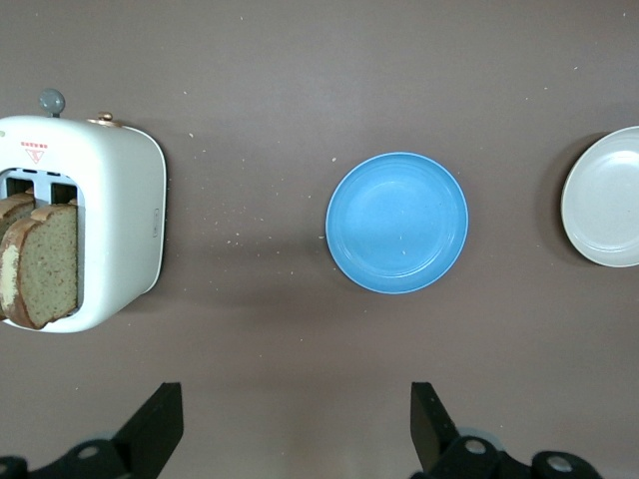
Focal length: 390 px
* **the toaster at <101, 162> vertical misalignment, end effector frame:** up: 12.3 cm
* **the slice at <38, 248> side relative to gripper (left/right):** left
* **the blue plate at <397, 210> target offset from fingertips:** right: 11.6 cm / up: 7.6 cm / forward: 39.6 cm
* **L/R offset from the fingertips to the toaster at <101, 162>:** left: 20.8 cm
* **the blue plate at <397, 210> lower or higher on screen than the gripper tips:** higher
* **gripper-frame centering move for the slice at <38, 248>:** left: 23.9 cm / up: 4.2 cm
